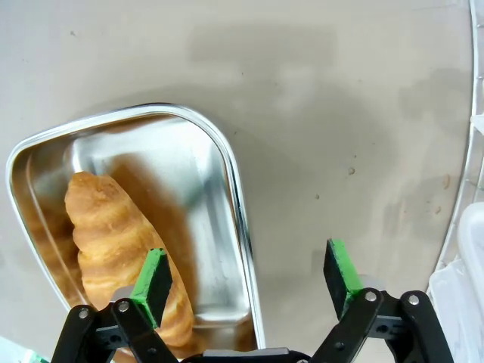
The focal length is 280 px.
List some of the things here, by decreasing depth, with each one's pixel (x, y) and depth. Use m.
silver metal tray: [181, 172]; 0.163 m
golden brown croissant: [113, 239]; 0.136 m
white plastic container: [470, 234]; 0.111 m

